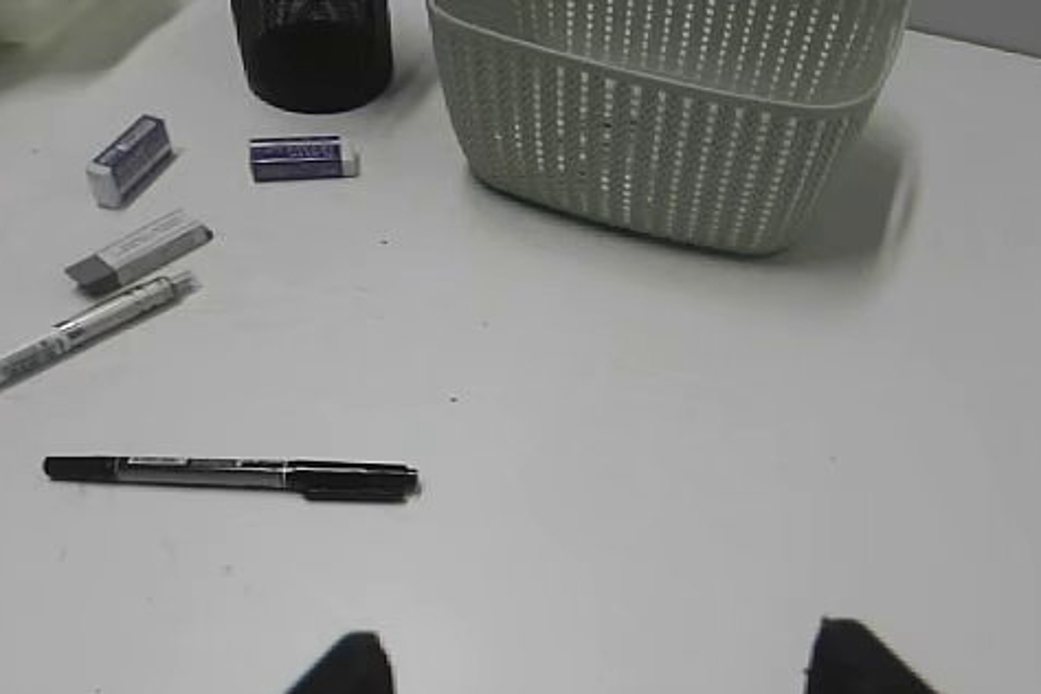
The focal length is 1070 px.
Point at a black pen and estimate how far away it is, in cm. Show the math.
Pixel: (321, 482)
Edge pixels: (44, 470), (417, 484)
Span in the image = sqrt((417 - 44)^2 + (484 - 470)^2) = 373 px
True span: about 13.7 cm
Depth = focal length * true span / span in the image = 1070 * 13.7 / 373 = 39.3 cm
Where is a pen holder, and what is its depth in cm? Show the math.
Pixel: (317, 56)
Edge pixels: (242, 57), (392, 57)
Span in the image = 392 - 242 = 150 px
True span: about 7.3 cm
Depth = focal length * true span / span in the image = 1070 * 7.3 / 150 = 52.1 cm
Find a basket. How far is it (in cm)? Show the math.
Pixel: (692, 121)
Edge pixels: (455, 127), (859, 127)
Span in the image = 859 - 455 = 404 px
True span: about 18.2 cm
Depth = focal length * true span / span in the image = 1070 * 18.2 / 404 = 48.2 cm
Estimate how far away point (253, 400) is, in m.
0.435
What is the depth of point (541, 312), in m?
0.477
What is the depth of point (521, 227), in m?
0.511
